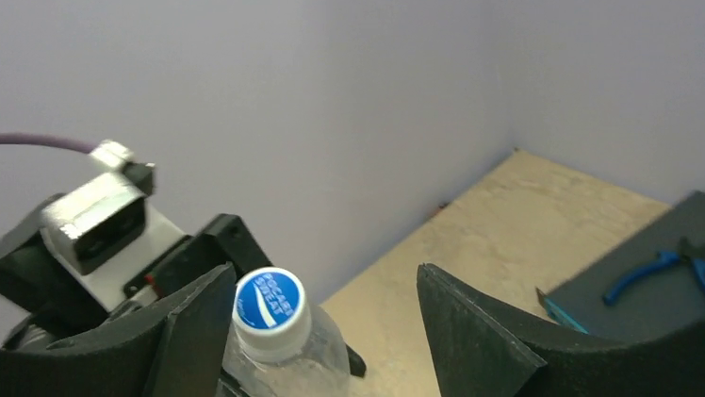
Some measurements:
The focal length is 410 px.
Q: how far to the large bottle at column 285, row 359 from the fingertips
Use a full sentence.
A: From the end effector fingertips to the large bottle at column 285, row 359 it is 4.5 centimeters.
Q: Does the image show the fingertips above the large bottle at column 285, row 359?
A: Yes.
